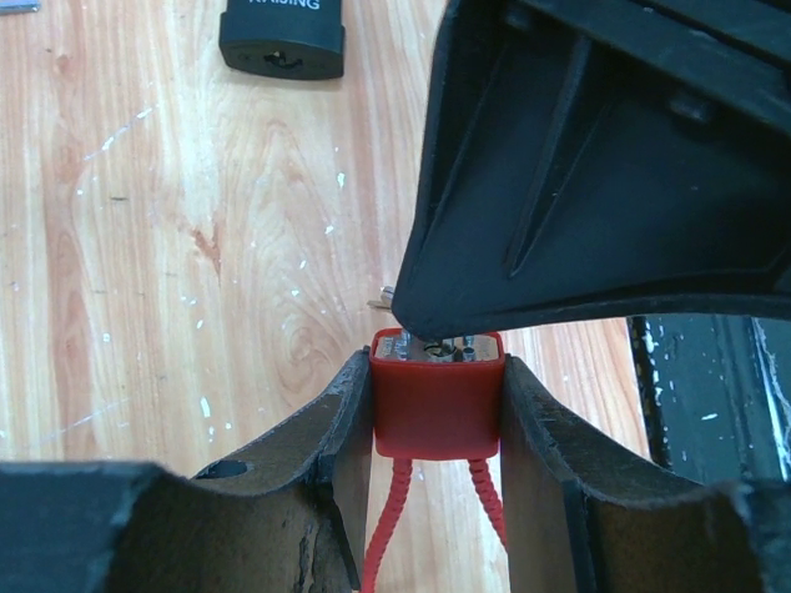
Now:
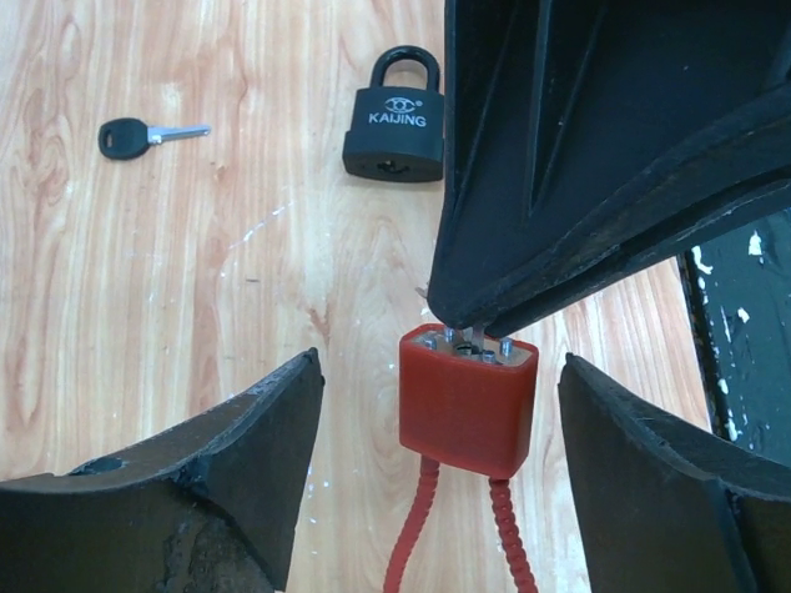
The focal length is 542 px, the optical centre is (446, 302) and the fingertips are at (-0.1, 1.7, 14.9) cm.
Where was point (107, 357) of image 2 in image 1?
out of view
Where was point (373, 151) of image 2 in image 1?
[257, 39]
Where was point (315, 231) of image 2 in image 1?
[192, 138]
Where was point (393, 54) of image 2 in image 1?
out of view
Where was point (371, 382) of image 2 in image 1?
[272, 311]
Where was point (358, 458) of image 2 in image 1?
[263, 396]
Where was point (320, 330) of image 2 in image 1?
[208, 255]
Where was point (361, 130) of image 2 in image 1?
[240, 12]
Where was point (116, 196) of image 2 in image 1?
out of view
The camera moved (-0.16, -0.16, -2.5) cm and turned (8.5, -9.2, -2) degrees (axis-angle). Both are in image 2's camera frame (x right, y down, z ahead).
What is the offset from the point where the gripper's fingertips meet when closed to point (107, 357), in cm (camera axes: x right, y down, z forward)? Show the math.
Match in image 1: out of view, so can't triangulate
Depth by eye ≈ 28.8 cm
Right of the camera ≈ -18.2 cm
Down from the camera ≈ 3.0 cm
Offset = (right, down, depth) - fingertips = (-18.2, 3.0, 28.8) - (-0.1, 1.7, 14.9) = (-18.1, 1.3, 13.9) cm
Is that point where the fingertips would close? no
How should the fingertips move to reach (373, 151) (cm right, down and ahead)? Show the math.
Match in image 1: (257, 39)
Lens distortion: small, but the parallax is too slight for a reliable depth
Depth by eye ≈ 29.3 cm
Right of the camera = (x - centre x) * depth / focal length = (373 - 446) * 29.3 / 542 = -3.9 cm
Down from the camera = (y - centre y) * depth / focal length = (151 - 302) * 29.3 / 542 = -8.2 cm
Offset = (right, down, depth) - fingertips = (-3.9, -8.2, 29.3) - (-0.1, 1.7, 14.9) = (-3.8, -9.9, 14.4) cm
Is that point where the fingertips would close? no
